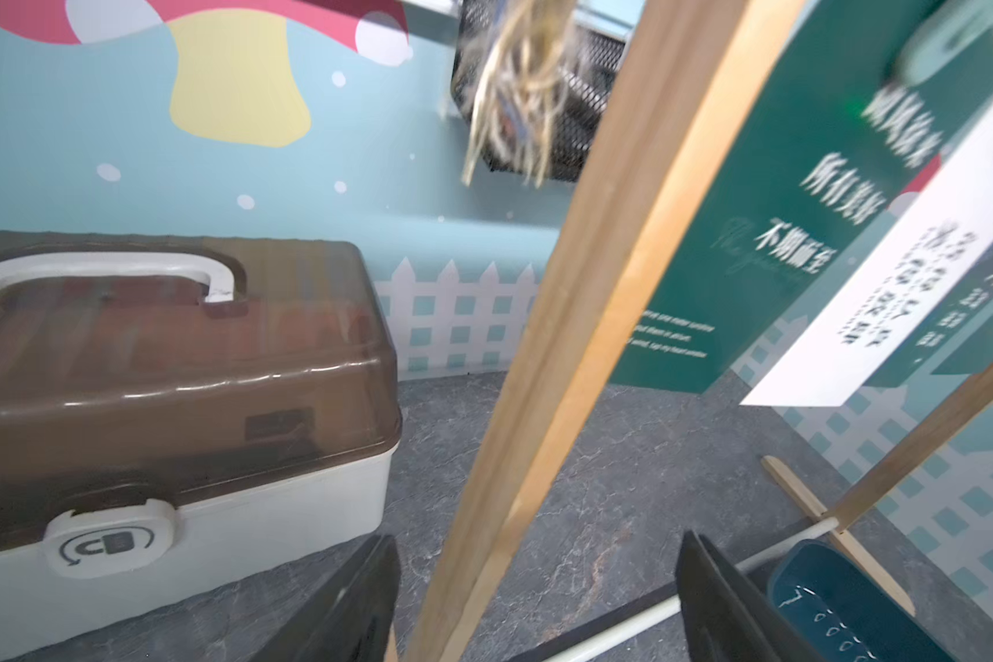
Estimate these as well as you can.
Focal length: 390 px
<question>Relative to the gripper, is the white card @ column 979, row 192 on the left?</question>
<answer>no</answer>
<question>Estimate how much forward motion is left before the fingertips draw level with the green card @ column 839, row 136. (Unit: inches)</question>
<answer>2.5 inches</answer>
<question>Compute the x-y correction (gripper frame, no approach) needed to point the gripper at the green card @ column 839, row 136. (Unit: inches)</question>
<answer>3.5 inches to the right, then 3.4 inches up</answer>
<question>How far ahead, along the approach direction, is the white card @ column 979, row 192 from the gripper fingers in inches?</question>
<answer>4.0 inches</answer>
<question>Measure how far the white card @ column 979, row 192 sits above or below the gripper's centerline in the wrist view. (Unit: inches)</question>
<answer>2.6 inches up</answer>
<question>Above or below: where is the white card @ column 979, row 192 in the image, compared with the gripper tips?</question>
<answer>above</answer>
